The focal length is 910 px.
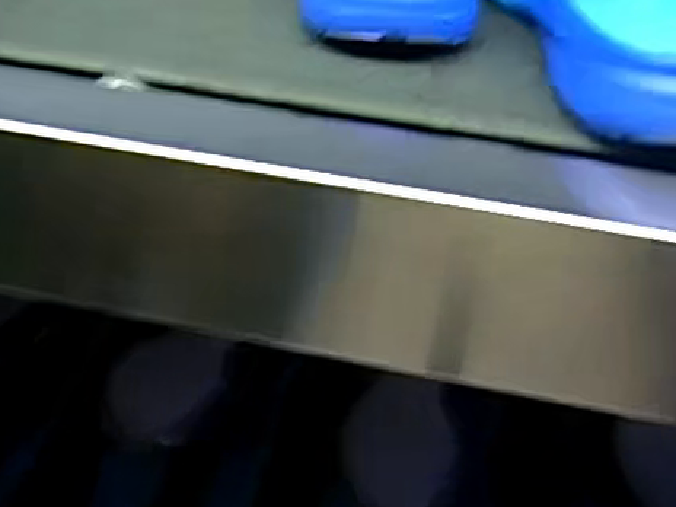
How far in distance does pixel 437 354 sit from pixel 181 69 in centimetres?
47.2

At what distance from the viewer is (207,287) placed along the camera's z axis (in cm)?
73.2

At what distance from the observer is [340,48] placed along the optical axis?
1.394 feet

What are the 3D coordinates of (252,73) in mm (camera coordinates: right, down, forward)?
(-39, -82, 409)

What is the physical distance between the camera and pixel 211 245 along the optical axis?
0.721 meters

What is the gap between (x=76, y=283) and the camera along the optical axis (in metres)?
0.638

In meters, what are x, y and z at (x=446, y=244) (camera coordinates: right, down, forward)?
(0.094, -0.010, 0.800)

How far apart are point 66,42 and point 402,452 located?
401 millimetres

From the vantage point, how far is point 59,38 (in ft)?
1.396

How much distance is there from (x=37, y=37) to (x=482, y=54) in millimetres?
212

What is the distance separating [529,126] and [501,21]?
93 millimetres

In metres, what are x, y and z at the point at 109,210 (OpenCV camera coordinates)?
(-0.162, -0.032, 0.641)

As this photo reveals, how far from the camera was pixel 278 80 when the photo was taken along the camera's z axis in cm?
40.5

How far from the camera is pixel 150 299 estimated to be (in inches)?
27.08

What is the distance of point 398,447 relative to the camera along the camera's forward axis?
688mm

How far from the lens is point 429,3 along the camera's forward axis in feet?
1.282
